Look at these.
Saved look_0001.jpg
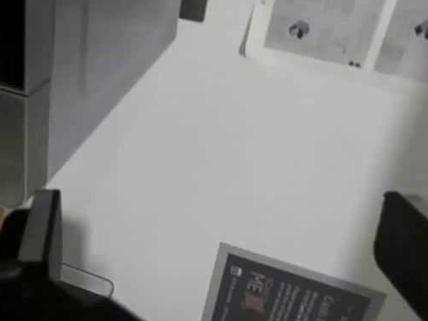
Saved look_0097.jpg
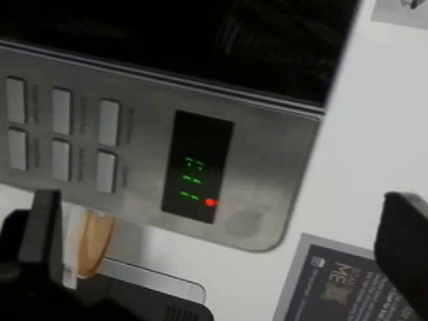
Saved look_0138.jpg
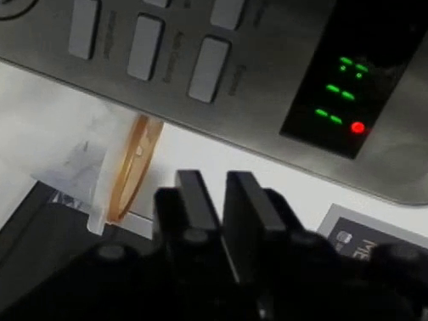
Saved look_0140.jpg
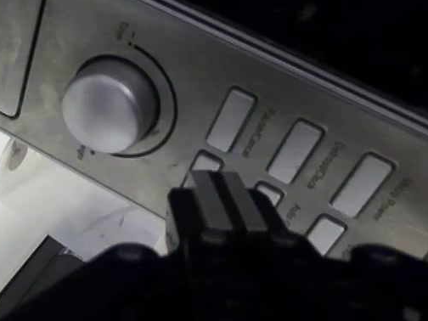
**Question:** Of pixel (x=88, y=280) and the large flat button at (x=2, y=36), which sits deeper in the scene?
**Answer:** the large flat button at (x=2, y=36)

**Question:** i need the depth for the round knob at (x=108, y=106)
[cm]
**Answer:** 20.3 centimeters

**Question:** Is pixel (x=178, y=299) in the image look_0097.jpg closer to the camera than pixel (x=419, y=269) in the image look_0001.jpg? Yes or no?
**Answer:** no

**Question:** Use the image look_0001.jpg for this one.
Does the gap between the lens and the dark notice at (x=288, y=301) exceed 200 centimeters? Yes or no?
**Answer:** no

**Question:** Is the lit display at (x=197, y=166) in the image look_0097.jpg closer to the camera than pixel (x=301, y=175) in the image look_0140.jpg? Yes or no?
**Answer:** no

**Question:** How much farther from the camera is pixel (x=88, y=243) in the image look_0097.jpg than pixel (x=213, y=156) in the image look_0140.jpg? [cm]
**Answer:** 24.7 centimeters

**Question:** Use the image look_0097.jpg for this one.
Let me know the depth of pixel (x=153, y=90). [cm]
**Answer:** 24.6 centimeters

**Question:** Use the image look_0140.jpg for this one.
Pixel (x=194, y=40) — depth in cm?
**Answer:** 19.2 centimeters

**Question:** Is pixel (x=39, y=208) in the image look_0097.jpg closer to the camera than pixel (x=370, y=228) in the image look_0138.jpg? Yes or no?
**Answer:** yes

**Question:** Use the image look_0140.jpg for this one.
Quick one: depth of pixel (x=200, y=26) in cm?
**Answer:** 19.0 centimeters

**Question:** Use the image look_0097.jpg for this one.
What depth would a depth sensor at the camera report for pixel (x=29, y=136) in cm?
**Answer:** 27.4 centimeters

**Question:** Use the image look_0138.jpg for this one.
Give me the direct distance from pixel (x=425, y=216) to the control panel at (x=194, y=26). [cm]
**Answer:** 66.5 centimeters

